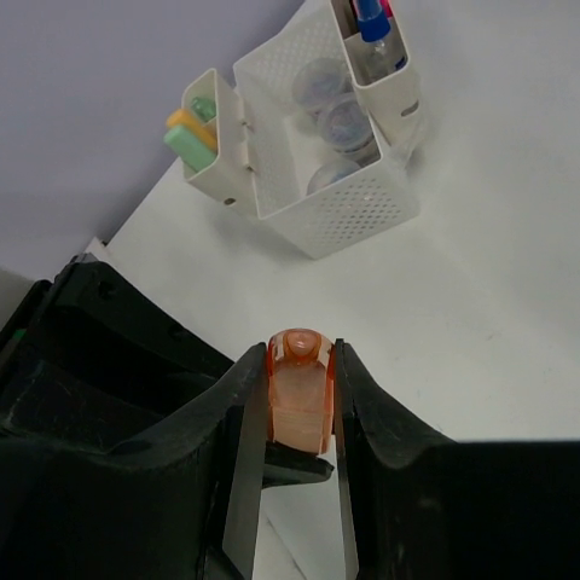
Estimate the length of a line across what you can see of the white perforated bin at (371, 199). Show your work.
Real span ≈ 22.5 cm
Opposite edges: (244, 58), (332, 251)
Span in the image = sqrt((332 - 244)^2 + (251 - 58)^2) = 212 px
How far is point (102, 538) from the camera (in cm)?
4.4
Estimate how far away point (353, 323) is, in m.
0.455
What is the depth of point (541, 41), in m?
0.444
